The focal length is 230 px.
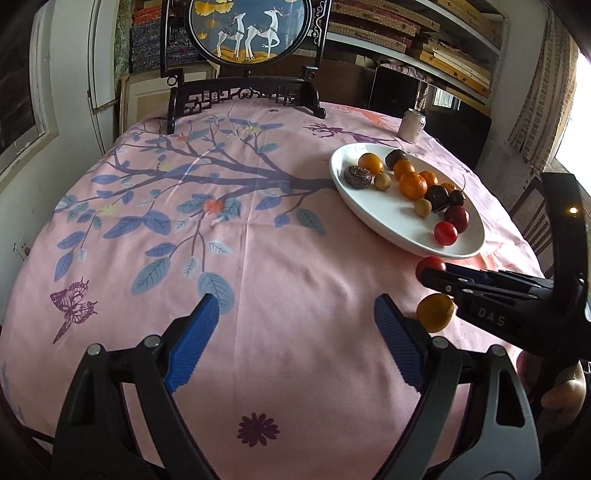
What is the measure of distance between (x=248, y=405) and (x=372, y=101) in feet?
4.404

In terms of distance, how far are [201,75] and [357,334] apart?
1.326 meters

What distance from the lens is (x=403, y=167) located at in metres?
0.322

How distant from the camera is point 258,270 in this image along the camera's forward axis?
196mm

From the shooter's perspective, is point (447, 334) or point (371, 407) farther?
point (447, 334)

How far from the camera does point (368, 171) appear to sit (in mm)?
297

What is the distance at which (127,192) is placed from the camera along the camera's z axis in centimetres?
24.5

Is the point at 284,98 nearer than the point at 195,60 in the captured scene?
Yes

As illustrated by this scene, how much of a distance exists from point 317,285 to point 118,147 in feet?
1.397

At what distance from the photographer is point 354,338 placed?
16.5 centimetres

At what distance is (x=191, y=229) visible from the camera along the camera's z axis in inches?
8.51

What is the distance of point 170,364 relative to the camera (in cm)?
6.2

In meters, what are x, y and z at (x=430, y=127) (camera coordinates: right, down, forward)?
(0.836, -0.660, 1.117)

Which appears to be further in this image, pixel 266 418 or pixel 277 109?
pixel 277 109

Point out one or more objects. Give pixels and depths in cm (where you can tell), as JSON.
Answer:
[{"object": "held tomato", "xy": [428, 265]}, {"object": "orange", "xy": [435, 312], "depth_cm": 15.7}, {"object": "wooden chair", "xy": [532, 218]}, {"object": "plate", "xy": [373, 214]}, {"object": "framed round deer screen", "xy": [255, 33]}]

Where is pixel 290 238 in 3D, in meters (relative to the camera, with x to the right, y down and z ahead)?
(-0.005, 0.004, 0.228)

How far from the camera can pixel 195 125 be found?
1.340 feet

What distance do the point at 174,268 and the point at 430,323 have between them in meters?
0.230
